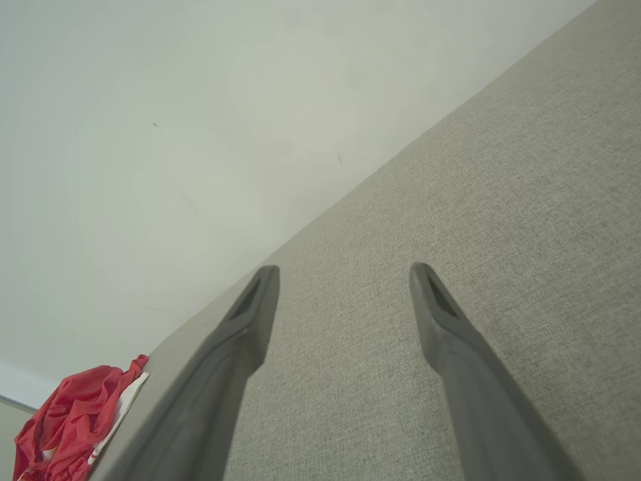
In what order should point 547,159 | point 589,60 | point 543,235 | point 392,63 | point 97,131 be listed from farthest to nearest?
point 97,131 → point 392,63 → point 589,60 → point 547,159 → point 543,235

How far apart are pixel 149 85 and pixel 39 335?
2.577 ft

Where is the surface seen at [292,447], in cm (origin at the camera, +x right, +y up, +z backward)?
(-1.9, -13.5, -20.4)

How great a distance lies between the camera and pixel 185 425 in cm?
6.1

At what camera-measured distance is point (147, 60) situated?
0.53 m

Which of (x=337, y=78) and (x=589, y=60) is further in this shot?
(x=337, y=78)

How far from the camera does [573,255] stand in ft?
0.48

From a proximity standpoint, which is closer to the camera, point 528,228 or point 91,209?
point 528,228

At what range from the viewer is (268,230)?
66.6 centimetres

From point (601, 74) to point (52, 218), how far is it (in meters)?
0.89

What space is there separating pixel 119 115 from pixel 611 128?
0.66 meters

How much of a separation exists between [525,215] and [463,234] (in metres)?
0.04

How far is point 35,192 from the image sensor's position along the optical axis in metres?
0.68

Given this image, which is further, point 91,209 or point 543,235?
point 91,209

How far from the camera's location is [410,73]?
49.3 cm

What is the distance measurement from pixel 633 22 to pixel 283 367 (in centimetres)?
39.4

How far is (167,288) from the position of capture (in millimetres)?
775

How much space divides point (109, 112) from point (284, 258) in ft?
1.34

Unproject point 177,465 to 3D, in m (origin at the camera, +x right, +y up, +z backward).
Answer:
(-0.025, -0.039, -0.055)

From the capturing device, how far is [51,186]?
666 mm

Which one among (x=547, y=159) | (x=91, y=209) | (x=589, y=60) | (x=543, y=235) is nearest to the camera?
(x=543, y=235)

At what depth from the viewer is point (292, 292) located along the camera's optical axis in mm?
335

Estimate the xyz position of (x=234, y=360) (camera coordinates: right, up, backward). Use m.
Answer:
(-0.021, -0.029, -0.079)
